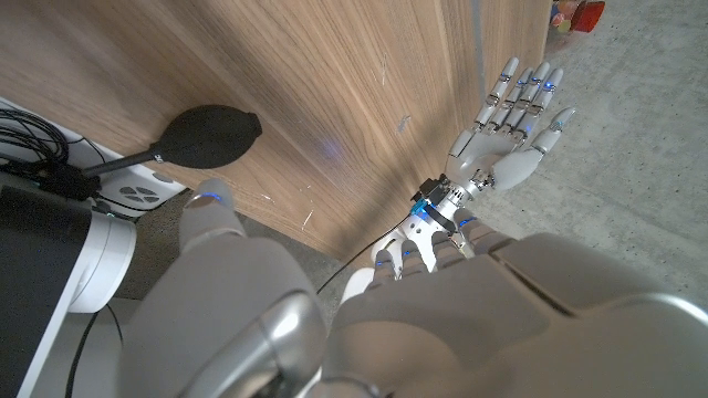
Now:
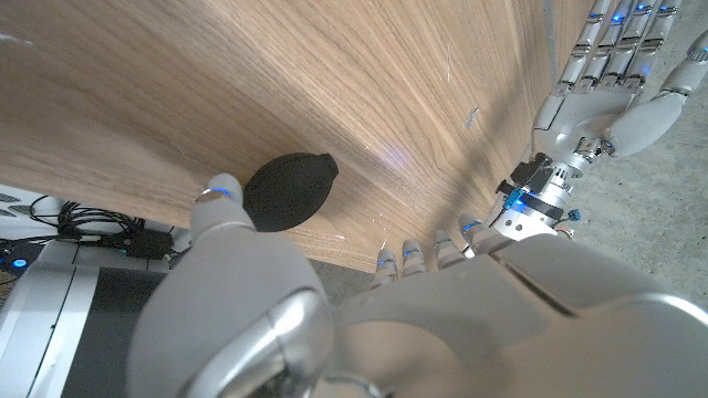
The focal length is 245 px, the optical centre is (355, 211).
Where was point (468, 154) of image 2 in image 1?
[398, 154]
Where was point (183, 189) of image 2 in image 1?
[108, 110]
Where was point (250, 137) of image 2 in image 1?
[183, 81]
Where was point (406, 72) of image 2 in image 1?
[343, 66]
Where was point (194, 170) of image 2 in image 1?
[121, 96]
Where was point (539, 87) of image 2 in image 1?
[469, 114]
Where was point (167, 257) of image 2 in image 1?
[91, 200]
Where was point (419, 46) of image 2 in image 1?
[357, 47]
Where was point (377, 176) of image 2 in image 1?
[308, 150]
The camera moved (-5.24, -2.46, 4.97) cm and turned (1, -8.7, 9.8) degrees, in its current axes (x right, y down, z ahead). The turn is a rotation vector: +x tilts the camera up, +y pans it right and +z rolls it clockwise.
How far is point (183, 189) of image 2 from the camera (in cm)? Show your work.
In image 1: (108, 110)
Lens distortion: small, but non-square pixels can throw off triangulation
Depth by eye ≈ 18.2 cm
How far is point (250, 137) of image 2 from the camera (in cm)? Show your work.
In image 1: (183, 81)
Lens distortion: small, but non-square pixels can throw off triangulation
Depth by eye ≈ 19.7 cm
